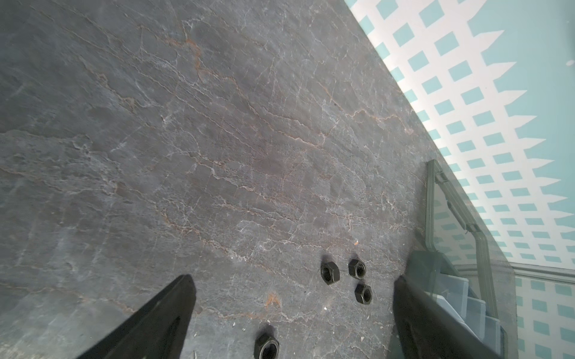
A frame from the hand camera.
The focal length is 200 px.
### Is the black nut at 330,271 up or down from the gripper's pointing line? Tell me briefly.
It's down in the gripper's frame.

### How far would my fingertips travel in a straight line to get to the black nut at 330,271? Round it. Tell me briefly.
That's about 0.16 metres.

